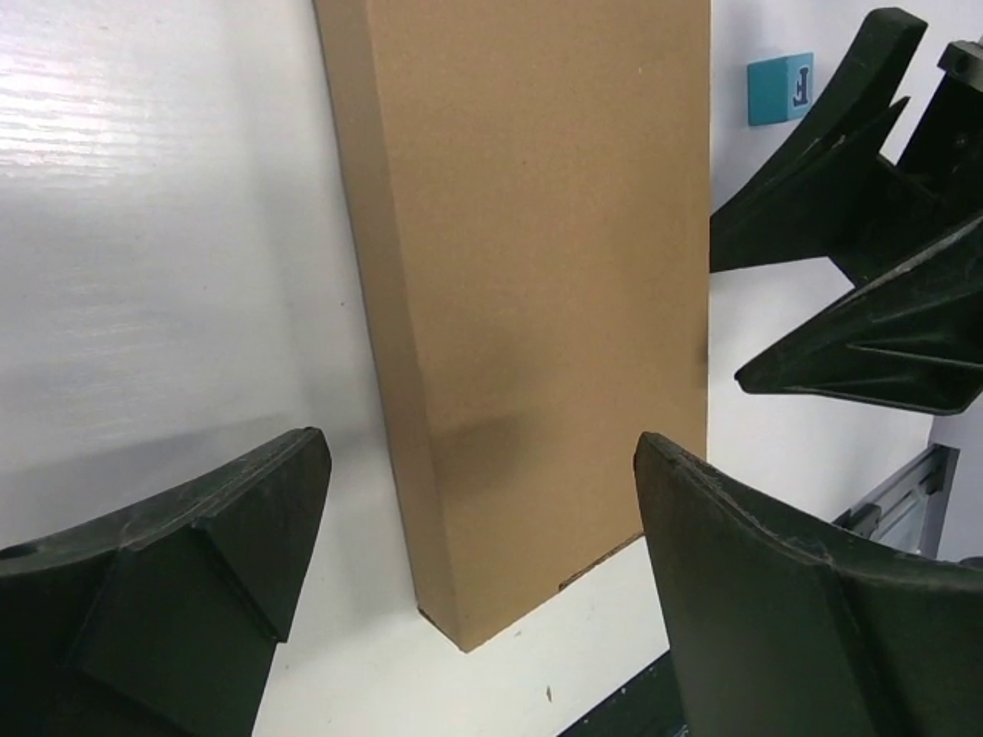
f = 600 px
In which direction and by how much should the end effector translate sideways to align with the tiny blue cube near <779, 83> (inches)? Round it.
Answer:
5 inches right.
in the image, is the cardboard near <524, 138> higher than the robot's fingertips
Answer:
Yes.
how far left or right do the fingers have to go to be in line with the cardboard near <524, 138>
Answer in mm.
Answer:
11 millimetres right.
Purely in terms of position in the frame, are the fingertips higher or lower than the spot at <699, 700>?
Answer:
Higher.
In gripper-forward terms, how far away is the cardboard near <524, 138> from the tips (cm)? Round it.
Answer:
7 centimetres.
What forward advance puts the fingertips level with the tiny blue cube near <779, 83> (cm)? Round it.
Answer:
21 centimetres.
